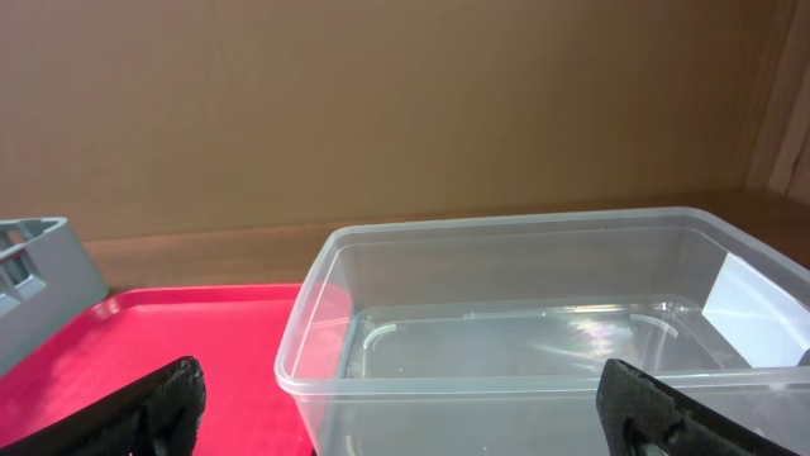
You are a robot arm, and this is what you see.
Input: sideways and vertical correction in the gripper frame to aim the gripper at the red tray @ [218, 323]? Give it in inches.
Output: Left by 7 in / down by 8 in
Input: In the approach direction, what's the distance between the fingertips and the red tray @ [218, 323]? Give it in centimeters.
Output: 27 cm
